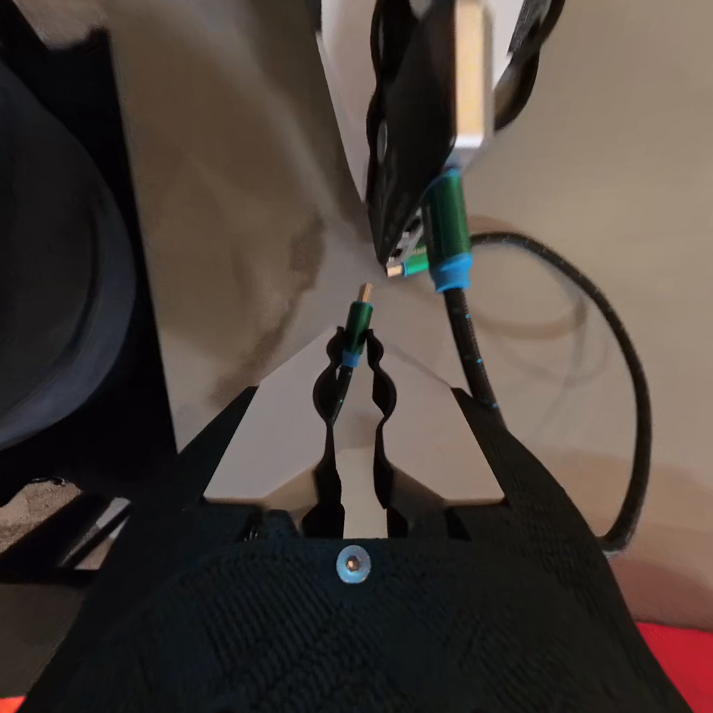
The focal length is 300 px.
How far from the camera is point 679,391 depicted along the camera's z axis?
0.209 metres

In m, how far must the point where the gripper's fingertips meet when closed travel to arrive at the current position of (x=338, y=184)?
0.095

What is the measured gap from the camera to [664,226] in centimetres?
19.5

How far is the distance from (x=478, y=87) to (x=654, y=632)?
35.6 centimetres

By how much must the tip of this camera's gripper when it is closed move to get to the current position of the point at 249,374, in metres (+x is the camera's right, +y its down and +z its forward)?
(-0.067, 0.025, 0.037)

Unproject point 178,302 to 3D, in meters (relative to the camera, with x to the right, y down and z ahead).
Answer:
(-0.108, -0.033, 0.182)

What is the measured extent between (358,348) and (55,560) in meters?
0.390

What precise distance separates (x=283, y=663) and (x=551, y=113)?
0.886 ft

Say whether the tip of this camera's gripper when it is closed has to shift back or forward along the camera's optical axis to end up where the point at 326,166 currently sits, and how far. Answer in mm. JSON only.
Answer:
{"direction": "forward", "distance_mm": 26}

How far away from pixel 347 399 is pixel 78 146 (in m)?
0.307

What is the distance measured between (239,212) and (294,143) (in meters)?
0.052

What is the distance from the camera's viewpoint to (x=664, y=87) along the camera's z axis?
0.606ft

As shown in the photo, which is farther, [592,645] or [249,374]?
[249,374]

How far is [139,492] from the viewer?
0.318 m

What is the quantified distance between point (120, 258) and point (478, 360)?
0.313 metres

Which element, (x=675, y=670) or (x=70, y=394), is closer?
(x=675, y=670)

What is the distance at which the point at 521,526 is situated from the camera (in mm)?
59

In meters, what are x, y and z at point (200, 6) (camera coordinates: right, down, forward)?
(-0.086, -0.193, 0.165)

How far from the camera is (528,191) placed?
0.615ft

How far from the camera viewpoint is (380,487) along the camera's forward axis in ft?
0.256

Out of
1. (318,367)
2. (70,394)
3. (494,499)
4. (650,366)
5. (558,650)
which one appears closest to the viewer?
(558,650)

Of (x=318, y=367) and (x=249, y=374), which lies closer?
(x=318, y=367)

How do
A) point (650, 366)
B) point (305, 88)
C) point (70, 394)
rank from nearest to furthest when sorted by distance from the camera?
point (305, 88) → point (650, 366) → point (70, 394)

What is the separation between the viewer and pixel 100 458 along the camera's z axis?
306mm

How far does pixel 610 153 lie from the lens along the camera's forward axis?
0.187 meters

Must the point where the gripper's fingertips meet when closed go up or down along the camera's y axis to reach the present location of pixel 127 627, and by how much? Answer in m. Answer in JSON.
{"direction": "down", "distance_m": 0.053}

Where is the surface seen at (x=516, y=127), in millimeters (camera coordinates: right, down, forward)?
(98, -139, 182)
